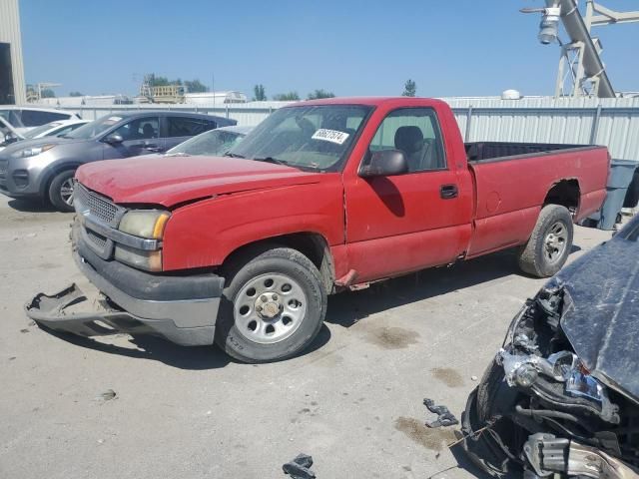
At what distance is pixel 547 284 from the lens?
9.35ft

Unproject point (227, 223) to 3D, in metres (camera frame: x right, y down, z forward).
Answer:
(-0.59, -0.10, 3.41)

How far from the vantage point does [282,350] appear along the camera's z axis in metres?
3.85

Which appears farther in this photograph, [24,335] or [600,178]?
[600,178]

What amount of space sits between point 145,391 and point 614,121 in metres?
11.6

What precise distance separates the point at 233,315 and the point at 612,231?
7.01 m

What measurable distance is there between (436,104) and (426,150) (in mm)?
510

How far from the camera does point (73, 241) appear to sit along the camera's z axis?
4316 millimetres

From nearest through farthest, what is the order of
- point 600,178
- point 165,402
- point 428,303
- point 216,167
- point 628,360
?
1. point 628,360
2. point 165,402
3. point 216,167
4. point 428,303
5. point 600,178

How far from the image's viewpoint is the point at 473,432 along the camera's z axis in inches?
105

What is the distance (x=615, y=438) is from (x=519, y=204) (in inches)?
140

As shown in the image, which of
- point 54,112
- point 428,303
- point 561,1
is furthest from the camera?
point 561,1

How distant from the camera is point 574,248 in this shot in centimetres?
759

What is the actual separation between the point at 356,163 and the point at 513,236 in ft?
7.37

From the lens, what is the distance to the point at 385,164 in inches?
154

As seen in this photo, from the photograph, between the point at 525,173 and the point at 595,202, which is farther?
the point at 595,202

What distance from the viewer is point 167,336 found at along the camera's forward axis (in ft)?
11.1

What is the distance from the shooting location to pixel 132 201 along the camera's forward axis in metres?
3.35

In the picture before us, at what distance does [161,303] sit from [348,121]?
6.96ft

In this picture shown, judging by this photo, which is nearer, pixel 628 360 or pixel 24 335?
pixel 628 360

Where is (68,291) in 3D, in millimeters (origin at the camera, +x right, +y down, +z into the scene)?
(-1985, 414, 4246)

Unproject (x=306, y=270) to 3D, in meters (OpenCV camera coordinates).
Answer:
(-0.10, 0.22, 3.82)

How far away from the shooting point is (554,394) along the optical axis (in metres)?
2.13
